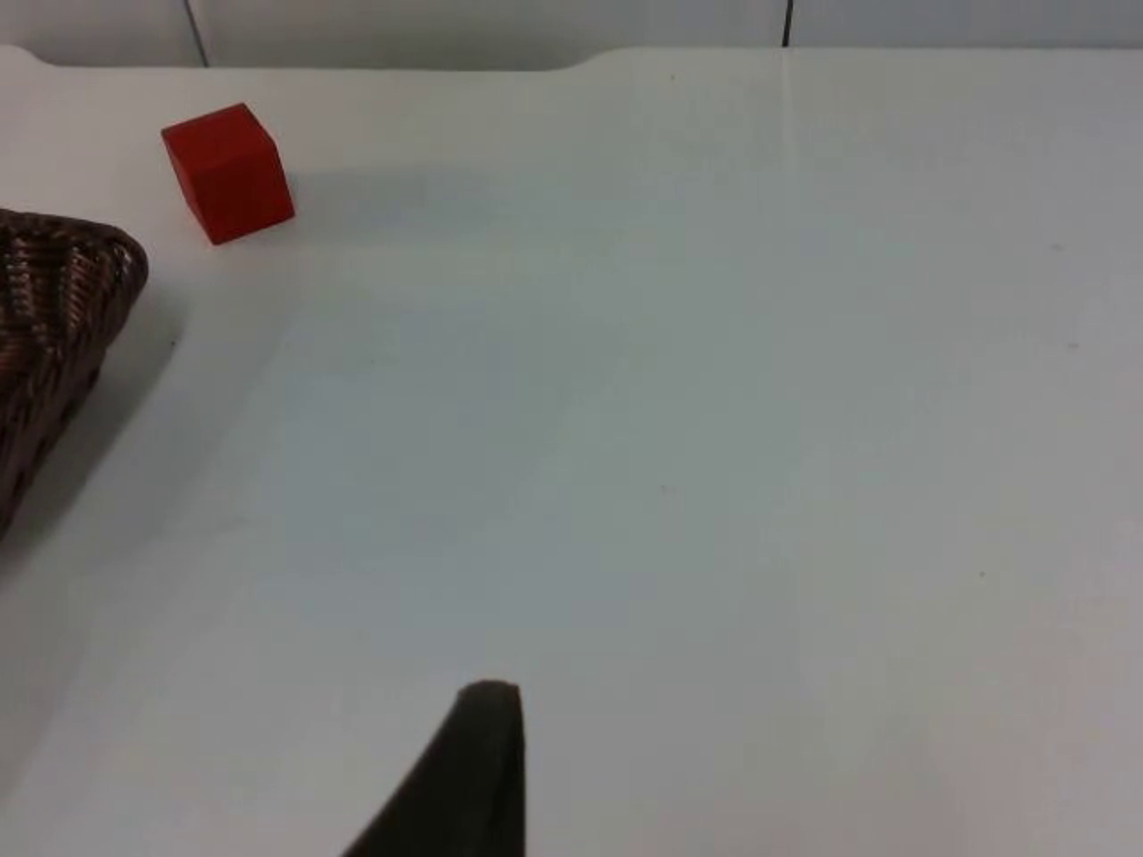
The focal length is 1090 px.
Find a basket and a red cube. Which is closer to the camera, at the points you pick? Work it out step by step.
Basket: at (74, 275), depth ≈ 51.9 cm
Red cube: at (224, 156), depth ≈ 57.9 cm
Comparison: 51.9 < 57.9
Closer: basket
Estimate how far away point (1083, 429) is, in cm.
50.2
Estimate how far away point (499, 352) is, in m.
0.548
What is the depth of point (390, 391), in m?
0.532
